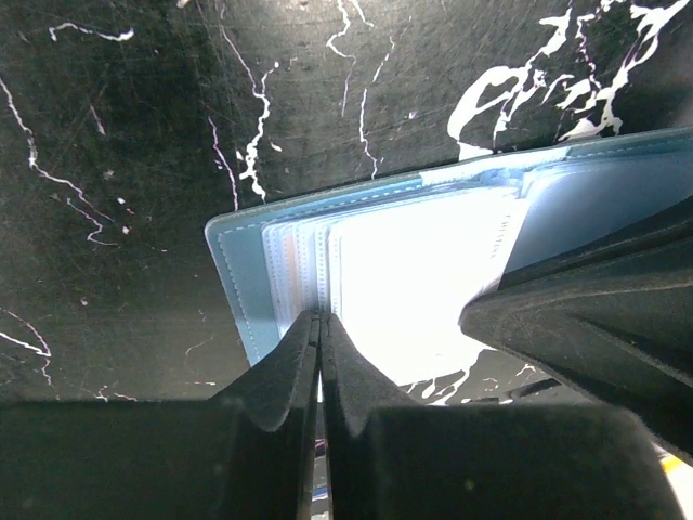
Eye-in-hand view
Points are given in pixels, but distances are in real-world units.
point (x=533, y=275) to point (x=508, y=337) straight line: 0.022 m
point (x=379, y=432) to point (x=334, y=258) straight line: 0.103 m
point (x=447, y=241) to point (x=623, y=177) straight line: 0.058 m
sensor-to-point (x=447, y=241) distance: 0.140 m
